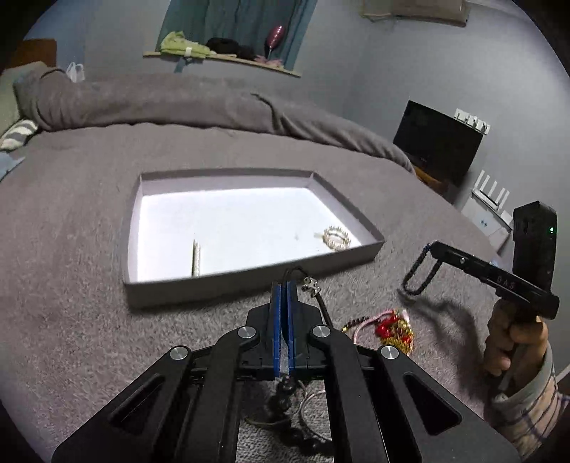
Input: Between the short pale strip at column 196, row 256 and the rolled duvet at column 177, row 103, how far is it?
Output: Around 0.587 m
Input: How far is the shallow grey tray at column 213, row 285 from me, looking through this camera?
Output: Around 0.165 m
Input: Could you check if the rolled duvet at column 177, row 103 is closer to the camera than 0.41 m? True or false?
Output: False
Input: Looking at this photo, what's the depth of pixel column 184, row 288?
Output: Around 0.153 m
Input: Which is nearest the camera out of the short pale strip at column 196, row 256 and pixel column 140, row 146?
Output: The short pale strip at column 196, row 256
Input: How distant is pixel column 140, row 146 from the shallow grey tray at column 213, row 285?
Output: Around 0.425 m
